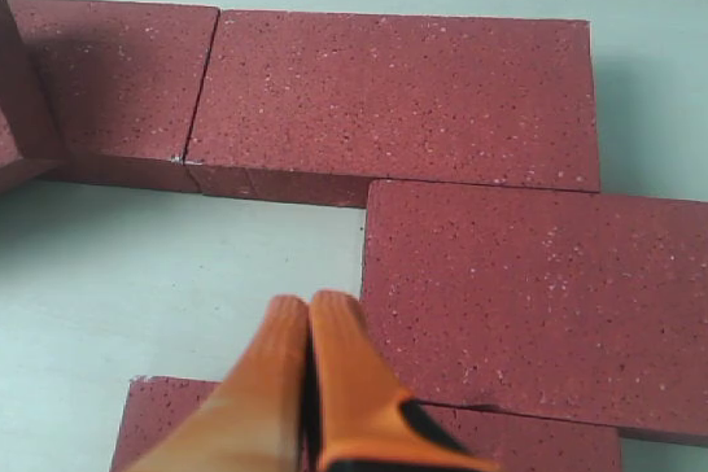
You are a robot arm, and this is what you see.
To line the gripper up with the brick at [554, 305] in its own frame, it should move 123 mm right and 103 mm down.
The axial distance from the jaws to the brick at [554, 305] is 176 mm.
